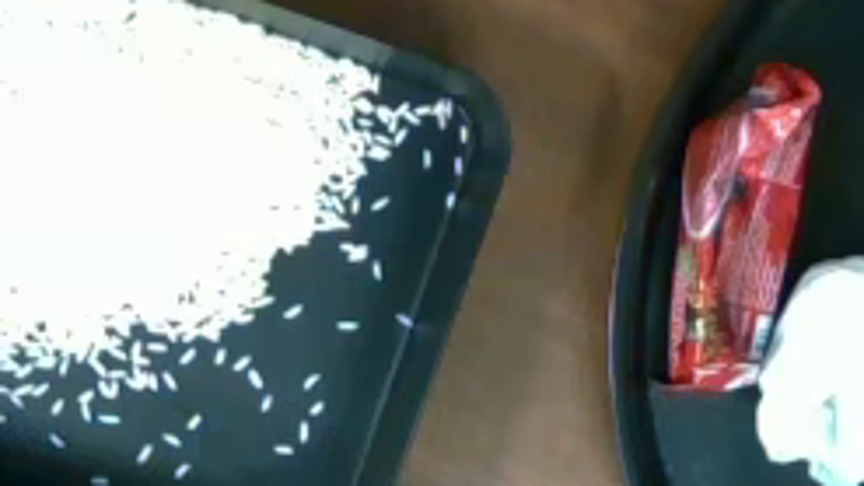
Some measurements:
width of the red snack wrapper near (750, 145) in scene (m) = 0.04
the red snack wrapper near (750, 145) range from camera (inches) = 15
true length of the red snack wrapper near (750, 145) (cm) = 11
